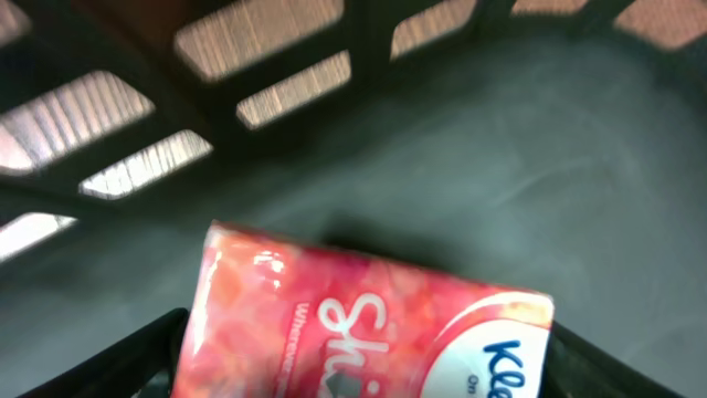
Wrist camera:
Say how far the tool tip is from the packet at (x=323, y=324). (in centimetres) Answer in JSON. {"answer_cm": 3.0}
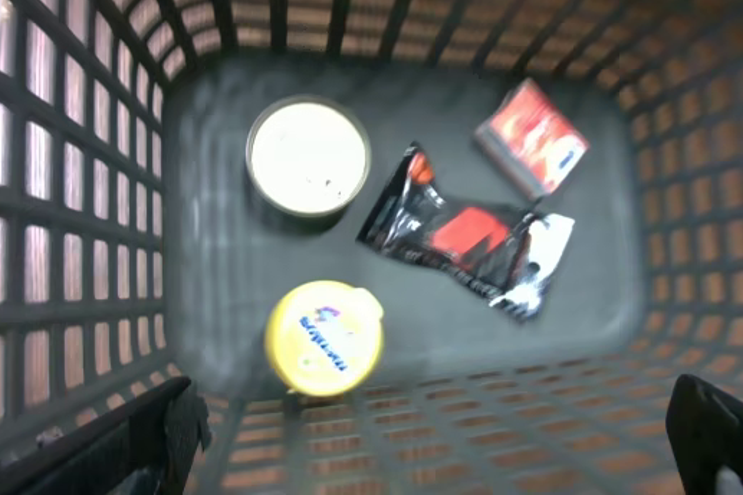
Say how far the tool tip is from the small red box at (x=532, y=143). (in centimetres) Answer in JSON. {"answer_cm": 28.5}
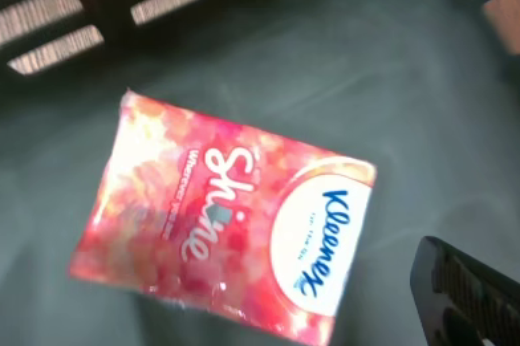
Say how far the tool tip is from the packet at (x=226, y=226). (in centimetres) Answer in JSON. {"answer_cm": 1.8}
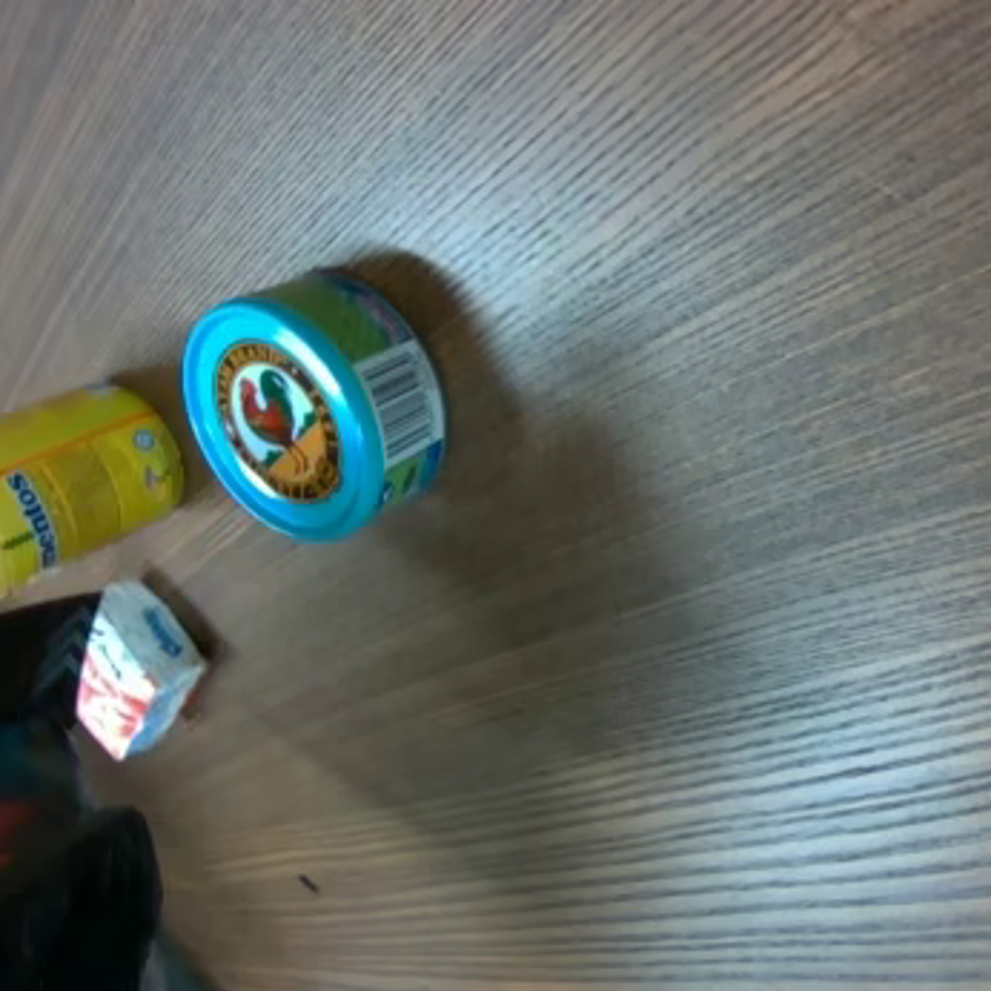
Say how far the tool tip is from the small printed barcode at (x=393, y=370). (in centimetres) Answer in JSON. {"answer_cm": 18.0}
